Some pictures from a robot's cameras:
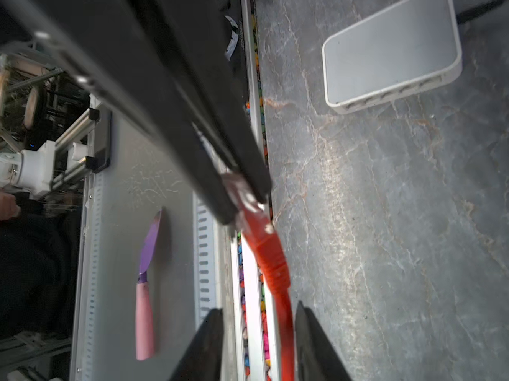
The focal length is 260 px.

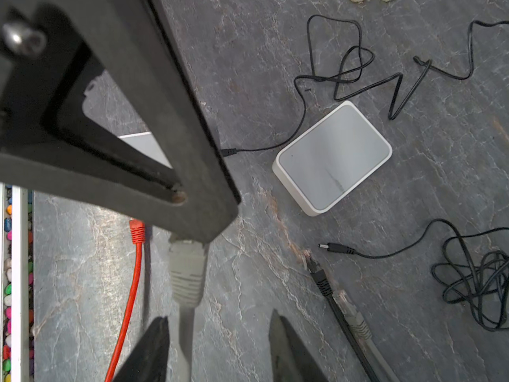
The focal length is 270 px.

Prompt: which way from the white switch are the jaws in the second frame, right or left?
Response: left

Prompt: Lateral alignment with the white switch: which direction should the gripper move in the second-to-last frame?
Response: right

